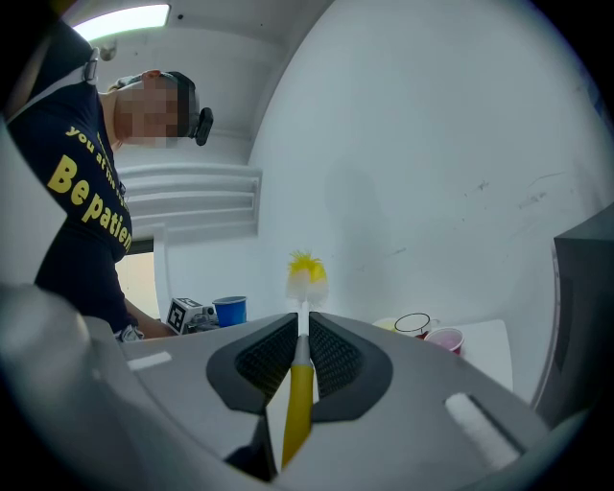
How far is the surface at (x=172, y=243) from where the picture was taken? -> about 1.09 m
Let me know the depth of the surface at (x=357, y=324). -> about 0.08 m
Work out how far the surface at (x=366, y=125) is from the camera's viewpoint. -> about 0.42 m
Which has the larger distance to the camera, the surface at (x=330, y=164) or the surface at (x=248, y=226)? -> the surface at (x=248, y=226)
